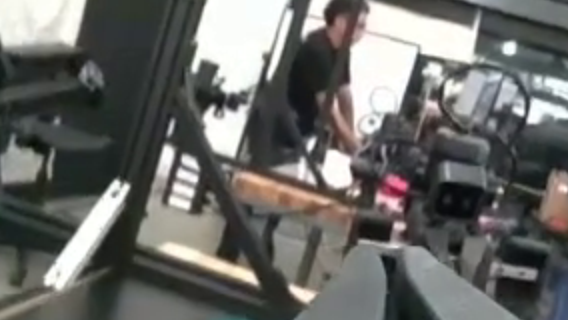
What's the camera depth reading for the surface at column 201, row 155 (feet)? Answer in JSON.
=> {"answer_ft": 2.7}
Give the depth of the surface at column 469, row 1 relative to the camera. Use feet. Answer in JSON.
=> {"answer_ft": 14.1}
Looking at this photo, what's the depth of the surface at column 251, row 193 (feet)? Answer in JSON.
=> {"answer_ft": 6.8}
I'd like the distance from the camera to the surface at column 31, row 101. Use feet. Answer in JSON.
=> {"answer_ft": 2.9}
The surface at column 567, row 277 and the surface at column 413, row 25: how much farther off is the second one (feet)? Answer in JSON.
=> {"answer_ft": 2.0}
Estimate depth: the surface at column 67, row 31. Use feet. Answer in JSON.
=> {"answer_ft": 11.2}
